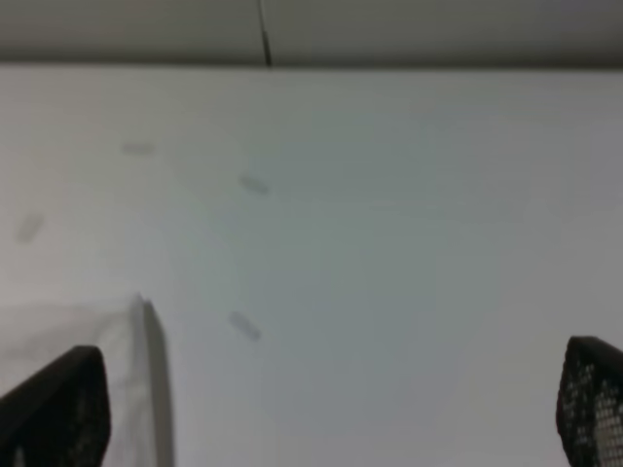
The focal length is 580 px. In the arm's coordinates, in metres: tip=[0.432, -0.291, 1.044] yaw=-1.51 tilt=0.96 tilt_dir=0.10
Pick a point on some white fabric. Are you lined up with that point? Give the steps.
White fabric: at (37, 333)
Going straight down, the gripper lands: below the picture
Gap right in the picture ≈ -0.213 m
Gap up in the picture ≈ 0.132 m
Picture right, in the arm's axes = (cos(yaw), sin(yaw)) = (cos(-1.51), sin(-1.51)) = (0.061, -0.998)
Picture up, in the arm's axes = (-sin(yaw), cos(yaw)) = (0.998, 0.061)
Move = gap right * picture right + gap up * picture up = -0.213 * (0.061, -0.998) + 0.132 * (0.998, 0.061) = (0.119, 0.221) m
New position = tip + move = (0.432, -0.291) + (0.119, 0.221) = (0.551, -0.070) m
Length of the move = sqrt(0.119^2 + 0.221^2) = 0.251 m
Lined up (within 0.02 m)? 0.251 >= 0.02, so no
